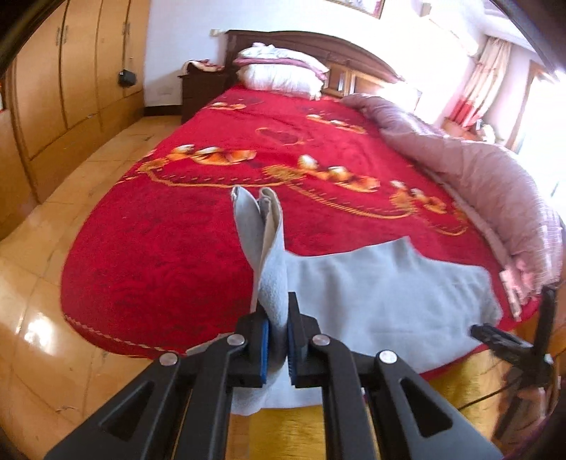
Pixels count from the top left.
camera depth of the surface at (x=253, y=333): 8.1 cm
camera range to the surface at (x=161, y=298): 21.7 cm
farther from lens, the surface at (x=456, y=221) or the surface at (x=301, y=82): The surface at (x=301, y=82)
more remote of the surface at (x=457, y=260) and the surface at (x=242, y=139): The surface at (x=242, y=139)
Distance (the surface at (x=161, y=298), the surface at (x=139, y=215)): 15.8 cm
camera depth of the surface at (x=139, y=215): 29.5 cm
